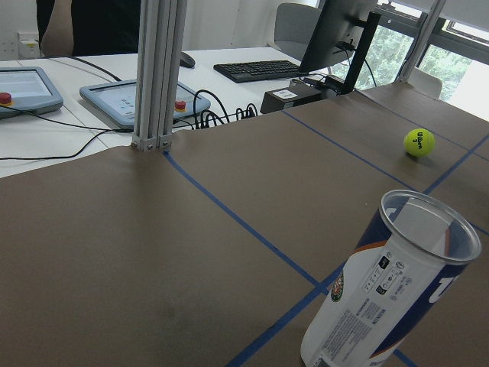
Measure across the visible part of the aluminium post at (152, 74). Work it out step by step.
Physical size ≈ 6.5 cm
Opposite edges: (137, 73), (178, 76)
Size in the image = √((178 - 137)² + (76 - 73)²) = 41 px
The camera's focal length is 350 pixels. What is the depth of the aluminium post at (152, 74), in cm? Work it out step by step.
Distance = focal length · physical size / size in the image = 350 · 6.5 / 41 = 55.5 cm
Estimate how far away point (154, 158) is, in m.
0.620
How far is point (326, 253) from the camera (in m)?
0.528
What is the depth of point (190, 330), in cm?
38.3
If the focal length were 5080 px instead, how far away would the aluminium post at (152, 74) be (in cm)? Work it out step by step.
Distance = focal length · physical size / size in the image = 5080 · 6.5 / 41 = 805.4 cm
